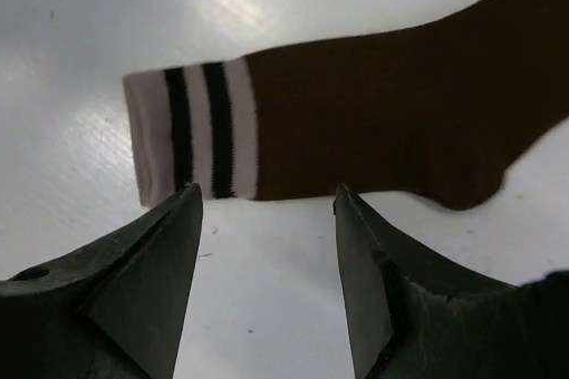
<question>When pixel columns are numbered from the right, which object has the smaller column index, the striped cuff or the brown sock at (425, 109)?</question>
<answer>the brown sock</answer>
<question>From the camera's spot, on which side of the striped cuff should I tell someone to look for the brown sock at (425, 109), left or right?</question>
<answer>right</answer>
